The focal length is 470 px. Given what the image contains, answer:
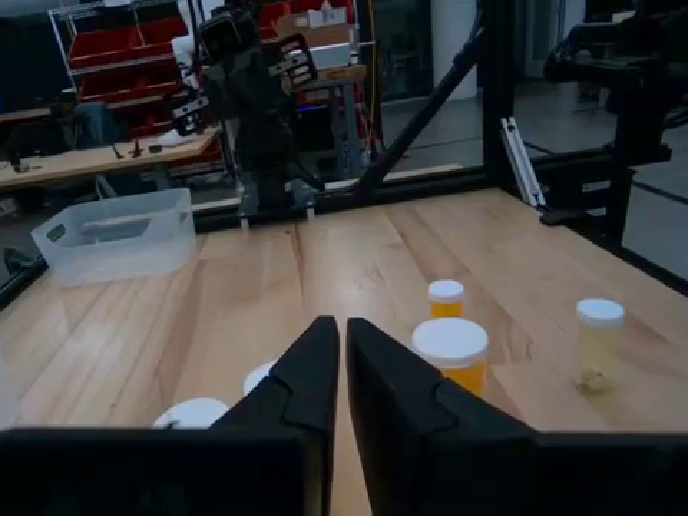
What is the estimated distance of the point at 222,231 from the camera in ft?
2.40

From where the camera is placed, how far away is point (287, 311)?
47.7 cm

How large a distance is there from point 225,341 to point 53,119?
2794mm

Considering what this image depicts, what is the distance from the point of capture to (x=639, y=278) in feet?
1.53

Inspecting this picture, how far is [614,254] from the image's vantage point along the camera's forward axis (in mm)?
515

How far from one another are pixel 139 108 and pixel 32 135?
2.665ft

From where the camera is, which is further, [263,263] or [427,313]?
[263,263]

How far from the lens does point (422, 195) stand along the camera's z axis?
769 mm

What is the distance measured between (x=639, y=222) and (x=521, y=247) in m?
2.29

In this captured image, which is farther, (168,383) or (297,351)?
(168,383)

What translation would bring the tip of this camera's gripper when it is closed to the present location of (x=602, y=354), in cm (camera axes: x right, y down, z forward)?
(17.1, 4.5, 21.4)

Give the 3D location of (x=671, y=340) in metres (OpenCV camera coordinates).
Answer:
(0.252, 0.064, 0.377)

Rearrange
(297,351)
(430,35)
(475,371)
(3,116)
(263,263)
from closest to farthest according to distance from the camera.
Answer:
1. (297,351)
2. (475,371)
3. (263,263)
4. (3,116)
5. (430,35)

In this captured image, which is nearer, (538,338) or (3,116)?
(538,338)

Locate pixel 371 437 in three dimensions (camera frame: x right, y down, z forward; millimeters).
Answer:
(5, 32, 83)

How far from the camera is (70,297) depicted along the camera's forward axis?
560mm

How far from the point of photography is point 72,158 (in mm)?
2249

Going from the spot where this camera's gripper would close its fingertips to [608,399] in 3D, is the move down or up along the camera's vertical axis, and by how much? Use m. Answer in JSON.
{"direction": "down", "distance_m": 0.076}

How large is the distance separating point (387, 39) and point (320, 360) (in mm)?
5095

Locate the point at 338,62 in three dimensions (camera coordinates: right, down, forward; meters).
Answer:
(-0.031, -0.987, 2.352)

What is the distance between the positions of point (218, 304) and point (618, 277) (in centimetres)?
40.9

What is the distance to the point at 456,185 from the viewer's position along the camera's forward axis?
0.77 meters

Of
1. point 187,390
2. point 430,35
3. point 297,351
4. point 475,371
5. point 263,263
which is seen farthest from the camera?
point 430,35

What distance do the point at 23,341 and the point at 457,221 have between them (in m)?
0.55

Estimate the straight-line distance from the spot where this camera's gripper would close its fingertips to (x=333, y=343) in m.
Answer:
0.02

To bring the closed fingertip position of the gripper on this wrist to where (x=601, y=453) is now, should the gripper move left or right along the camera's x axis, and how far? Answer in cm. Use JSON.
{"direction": "right", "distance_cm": 1.9}

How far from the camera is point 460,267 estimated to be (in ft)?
1.74
